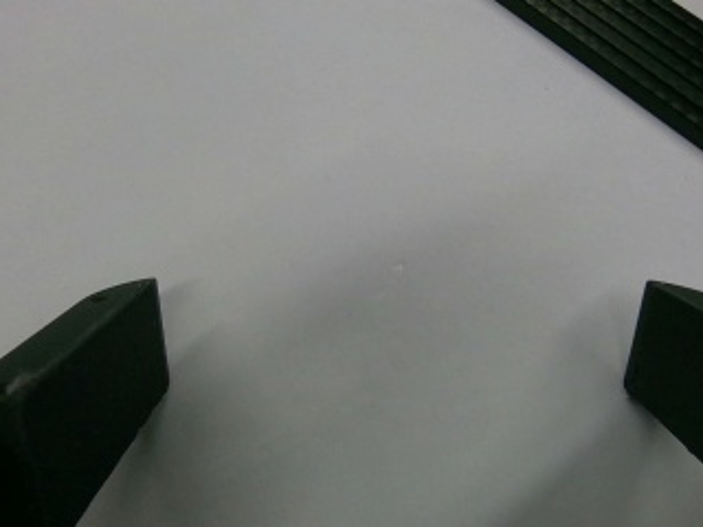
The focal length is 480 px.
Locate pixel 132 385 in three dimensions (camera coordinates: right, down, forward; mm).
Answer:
(-34, 19, 75)

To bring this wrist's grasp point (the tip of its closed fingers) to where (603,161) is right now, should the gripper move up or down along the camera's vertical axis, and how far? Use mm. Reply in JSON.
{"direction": "up", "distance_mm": 33}

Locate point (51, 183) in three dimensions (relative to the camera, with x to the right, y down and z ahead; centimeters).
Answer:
(-7.5, -2.0, 12.0)

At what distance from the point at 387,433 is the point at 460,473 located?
0.050 ft

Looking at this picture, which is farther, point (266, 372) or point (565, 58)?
point (565, 58)

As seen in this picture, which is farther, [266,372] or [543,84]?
[543,84]

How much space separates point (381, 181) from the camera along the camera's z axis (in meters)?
0.118

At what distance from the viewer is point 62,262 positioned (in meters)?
0.110

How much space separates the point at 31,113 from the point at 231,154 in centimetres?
5.9

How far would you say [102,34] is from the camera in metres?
0.144

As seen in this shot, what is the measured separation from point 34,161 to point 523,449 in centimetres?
13.4

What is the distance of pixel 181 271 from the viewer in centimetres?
10.8

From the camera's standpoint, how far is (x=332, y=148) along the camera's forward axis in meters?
0.123

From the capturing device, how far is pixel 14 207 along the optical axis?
0.117m

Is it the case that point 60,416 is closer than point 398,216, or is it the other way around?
point 60,416

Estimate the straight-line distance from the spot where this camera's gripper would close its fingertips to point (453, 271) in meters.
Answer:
0.015

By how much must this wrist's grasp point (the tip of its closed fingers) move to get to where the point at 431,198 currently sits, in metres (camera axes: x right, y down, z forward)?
(0.009, -0.023, 0.002)

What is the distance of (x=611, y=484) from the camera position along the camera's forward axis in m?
0.088

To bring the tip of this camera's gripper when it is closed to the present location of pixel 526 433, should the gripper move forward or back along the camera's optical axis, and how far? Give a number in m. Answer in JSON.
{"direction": "back", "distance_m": 0.021}

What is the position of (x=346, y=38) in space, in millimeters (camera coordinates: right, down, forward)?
(-2, -67, 141)

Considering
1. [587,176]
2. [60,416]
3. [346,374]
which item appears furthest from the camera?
[587,176]

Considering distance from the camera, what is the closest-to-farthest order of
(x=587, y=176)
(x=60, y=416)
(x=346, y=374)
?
(x=60, y=416), (x=346, y=374), (x=587, y=176)

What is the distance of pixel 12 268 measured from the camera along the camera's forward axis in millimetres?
109

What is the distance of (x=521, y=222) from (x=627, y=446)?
0.169 ft

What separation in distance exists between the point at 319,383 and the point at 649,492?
6.5 cm

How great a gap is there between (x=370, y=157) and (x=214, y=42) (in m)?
0.063

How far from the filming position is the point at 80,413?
0.062m
